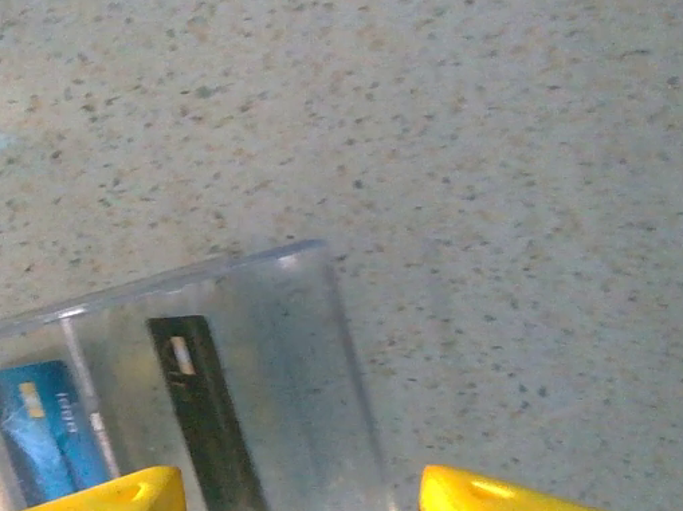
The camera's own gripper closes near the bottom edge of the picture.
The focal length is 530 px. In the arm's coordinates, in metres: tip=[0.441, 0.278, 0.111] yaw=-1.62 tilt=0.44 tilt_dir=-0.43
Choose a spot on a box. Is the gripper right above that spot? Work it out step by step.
Box: pixel (270, 311)
Spot straight below the gripper: (253, 380)
Error right in the image ≈ 0.006 m
Error up in the image ≈ 0.024 m
Image right, in the arm's axes = (cos(yaw), sin(yaw)) = (cos(-1.62), sin(-1.62)) = (-0.049, -0.999)
Image up, in the arm's axes = (-sin(yaw), cos(yaw)) = (0.999, -0.049)
Move = error right · image right + error up · image up = 0.006 · (-0.049, -0.999) + 0.024 · (0.999, -0.049) = (0.024, -0.007) m
Target = tip + move = (0.441, 0.278) + (0.024, -0.007) = (0.465, 0.271) m
Distance to move = √(0.024² + (-0.007)²) = 0.025 m
Lined up (within 0.02 m)? 0.025 ≥ 0.02, so no
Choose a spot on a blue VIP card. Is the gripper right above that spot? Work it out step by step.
Blue VIP card: pixel (53, 447)
Spot straight below the gripper: (253, 380)
Error right in the image ≈ -0.062 m
Error up in the image ≈ -0.011 m
Image right, in the arm's axes = (cos(yaw), sin(yaw)) = (cos(-1.62), sin(-1.62)) = (-0.049, -0.999)
Image up, in the arm's axes = (-sin(yaw), cos(yaw)) = (0.999, -0.049)
Move = error right · image right + error up · image up = -0.062 · (-0.049, -0.999) + (-0.011) · (0.999, -0.049) = (-0.008, 0.062) m
Target = tip + move = (0.441, 0.278) + (-0.008, 0.062) = (0.433, 0.340) m
Distance to move = √((-0.008)² + 0.062²) = 0.063 m
Lined up (within 0.02 m)? 0.063 ≥ 0.02, so no
